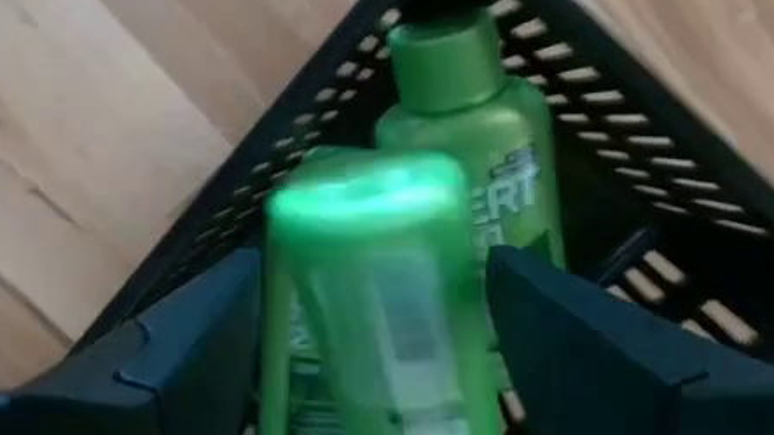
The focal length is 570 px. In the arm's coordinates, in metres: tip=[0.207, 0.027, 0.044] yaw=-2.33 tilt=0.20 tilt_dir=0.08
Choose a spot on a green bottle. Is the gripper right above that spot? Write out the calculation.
Green bottle: pixel (371, 317)
Going straight down, the gripper lands at: (383, 263)
Error right in the picture ≈ -0.002 m
Error up in the picture ≈ -0.010 m
Picture right, in the arm's axes = (cos(yaw), sin(yaw)) = (cos(-2.33), sin(-2.33)) = (-0.688, -0.725)
Picture up, in the arm's axes = (-sin(yaw), cos(yaw)) = (0.725, -0.688)
Move = error right × picture right + error up × picture up = -0.002 × (-0.688, -0.725) + (-0.010) × (0.725, -0.688) = (-0.006, 0.008) m
Target = tip + move = (0.207, 0.027) + (-0.006, 0.008) = (0.201, 0.035) m
Length of the move = √((-0.006)² + 0.008²) = 0.010 m
Lined up (within 0.02 m)? 0.010 < 0.02, so yes
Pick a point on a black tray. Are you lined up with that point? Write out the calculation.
Black tray: pixel (738, 248)
Going straight down, the gripper lands at: (383, 263)
Error right in the picture ≈ 0.076 m
Error up in the picture ≈ -0.001 m
Picture right, in the arm's axes = (cos(yaw), sin(yaw)) = (cos(-2.33), sin(-2.33)) = (-0.688, -0.725)
Picture up, in the arm's axes = (-sin(yaw), cos(yaw)) = (0.725, -0.688)
Move = error right × picture right + error up × picture up = 0.076 × (-0.688, -0.725) + (-0.001) × (0.725, -0.688) = (-0.053, -0.054) m
Target = tip + move = (0.207, 0.027) + (-0.053, -0.054) = (0.154, -0.027) m
Length of the move = √((-0.053)² + (-0.054)²) = 0.076 m
Lined up (within 0.02 m)? 0.076 ≥ 0.02, so no
